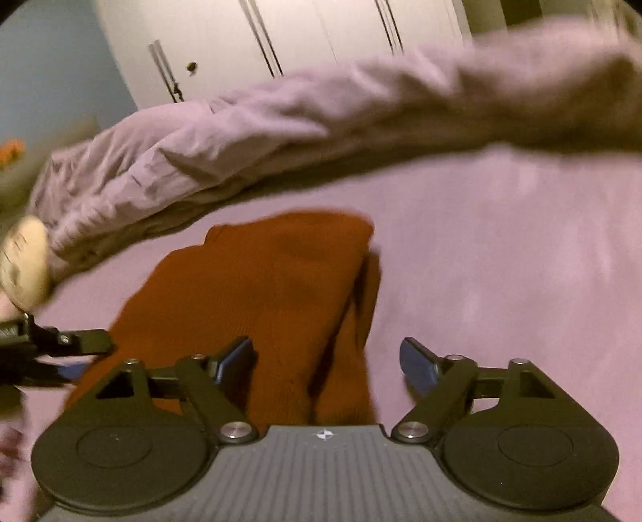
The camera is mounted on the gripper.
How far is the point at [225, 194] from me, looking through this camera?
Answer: 49.0 cm
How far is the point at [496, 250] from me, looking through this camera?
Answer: 19.6 cm
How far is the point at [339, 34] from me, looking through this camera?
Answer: 139.3 cm
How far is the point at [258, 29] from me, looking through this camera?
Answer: 141.1 cm
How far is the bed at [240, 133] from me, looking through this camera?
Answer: 39.2 cm
